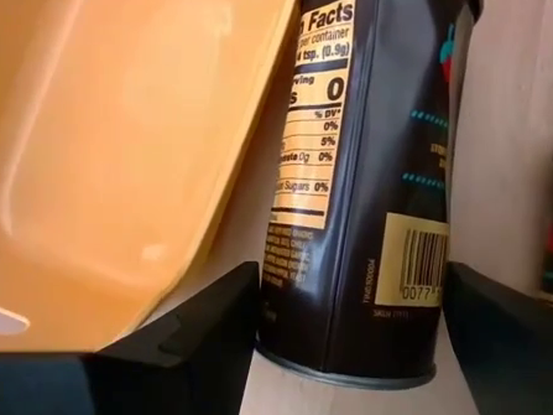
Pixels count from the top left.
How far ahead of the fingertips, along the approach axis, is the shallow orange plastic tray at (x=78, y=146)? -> About 4 centimetres.
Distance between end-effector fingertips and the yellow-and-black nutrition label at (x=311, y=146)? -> About 4 centimetres.
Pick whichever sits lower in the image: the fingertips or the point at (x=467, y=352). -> The point at (x=467, y=352).
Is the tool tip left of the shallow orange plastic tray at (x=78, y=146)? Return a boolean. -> False
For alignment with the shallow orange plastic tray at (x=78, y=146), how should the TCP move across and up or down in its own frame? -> 9 centimetres to the left; 3 centimetres up.
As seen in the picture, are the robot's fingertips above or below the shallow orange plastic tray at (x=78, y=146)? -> Below.
